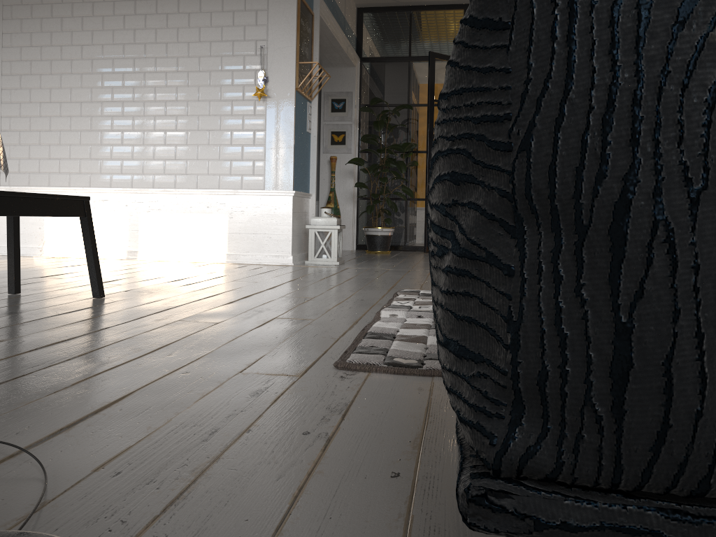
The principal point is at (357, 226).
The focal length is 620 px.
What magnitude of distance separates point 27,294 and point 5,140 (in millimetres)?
3085

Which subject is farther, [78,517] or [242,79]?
[242,79]

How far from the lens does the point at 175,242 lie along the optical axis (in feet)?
16.8

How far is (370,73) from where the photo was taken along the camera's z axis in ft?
25.1

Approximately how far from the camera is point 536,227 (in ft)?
1.36

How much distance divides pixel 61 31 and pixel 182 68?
3.77 ft

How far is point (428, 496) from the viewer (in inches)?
33.8

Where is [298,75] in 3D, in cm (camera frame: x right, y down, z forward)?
(-48, -121, 496)

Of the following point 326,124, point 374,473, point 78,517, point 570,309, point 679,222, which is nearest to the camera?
point 679,222

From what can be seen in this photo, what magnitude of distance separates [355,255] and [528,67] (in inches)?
237

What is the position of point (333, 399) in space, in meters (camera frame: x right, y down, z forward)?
(-0.05, 0.37, 1.31)

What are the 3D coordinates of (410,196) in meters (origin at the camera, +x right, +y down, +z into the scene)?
(0.61, -0.34, 7.11)

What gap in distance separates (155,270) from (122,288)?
108 cm

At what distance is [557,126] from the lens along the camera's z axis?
40 centimetres

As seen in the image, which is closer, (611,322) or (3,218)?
(611,322)

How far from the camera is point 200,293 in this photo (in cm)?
304

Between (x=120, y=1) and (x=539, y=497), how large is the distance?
559 centimetres

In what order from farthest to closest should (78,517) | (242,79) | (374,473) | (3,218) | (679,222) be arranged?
(3,218) > (242,79) > (374,473) > (78,517) > (679,222)

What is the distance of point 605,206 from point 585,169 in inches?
1.0

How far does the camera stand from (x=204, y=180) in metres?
5.04

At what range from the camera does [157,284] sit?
11.2ft

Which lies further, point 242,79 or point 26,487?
point 242,79

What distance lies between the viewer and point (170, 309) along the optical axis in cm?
252
